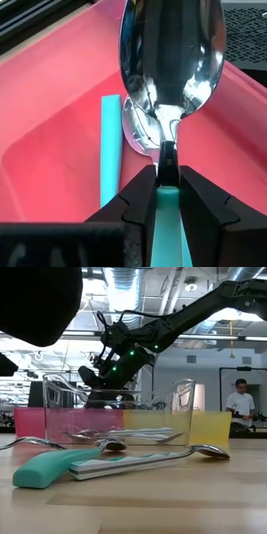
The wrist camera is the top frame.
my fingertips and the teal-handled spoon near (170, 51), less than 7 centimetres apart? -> yes
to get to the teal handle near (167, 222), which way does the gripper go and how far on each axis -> left by 0.2 centimetres; down by 1.1 centimetres; back by 1.8 centimetres
